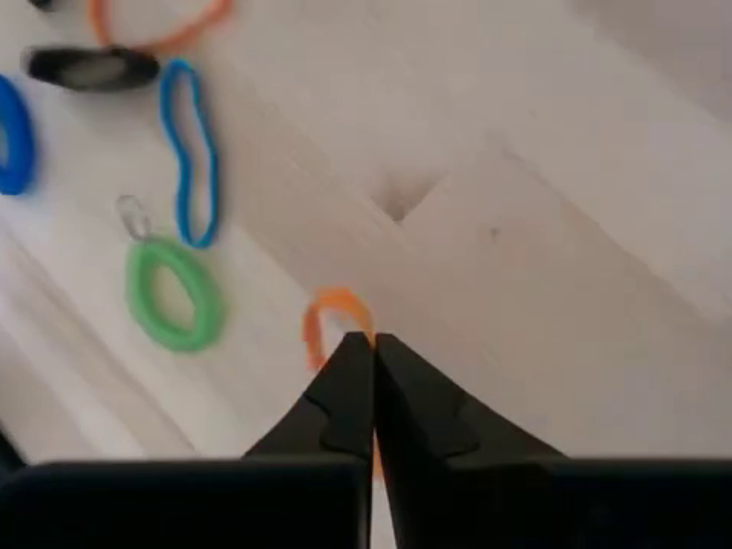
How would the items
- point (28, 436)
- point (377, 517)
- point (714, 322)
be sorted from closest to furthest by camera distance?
point (714, 322) → point (377, 517) → point (28, 436)

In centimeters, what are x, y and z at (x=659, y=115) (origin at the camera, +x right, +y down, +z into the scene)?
(9.5, -5.2, 16.7)

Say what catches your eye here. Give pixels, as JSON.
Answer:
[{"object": "thin blue rubber band", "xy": [191, 151]}, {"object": "black band", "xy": [89, 66]}]

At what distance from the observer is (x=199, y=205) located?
0.21 m

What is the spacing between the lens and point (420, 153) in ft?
0.62

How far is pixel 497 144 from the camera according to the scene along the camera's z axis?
0.592 feet

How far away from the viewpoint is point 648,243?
0.17 meters

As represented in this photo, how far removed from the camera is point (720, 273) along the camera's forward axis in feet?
0.55

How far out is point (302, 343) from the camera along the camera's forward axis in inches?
8.13

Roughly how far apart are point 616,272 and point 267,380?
0.14 m

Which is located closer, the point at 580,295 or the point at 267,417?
the point at 580,295

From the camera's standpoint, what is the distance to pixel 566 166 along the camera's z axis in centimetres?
17.6

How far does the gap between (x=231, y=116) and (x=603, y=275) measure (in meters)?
0.16

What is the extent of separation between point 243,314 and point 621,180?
0.15 m

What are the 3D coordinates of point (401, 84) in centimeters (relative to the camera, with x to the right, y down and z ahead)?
(1.3, -7.1, 18.7)

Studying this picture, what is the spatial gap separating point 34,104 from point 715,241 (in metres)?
0.29

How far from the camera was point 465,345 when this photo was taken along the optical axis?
0.19 metres

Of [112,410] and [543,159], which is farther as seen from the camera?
[112,410]
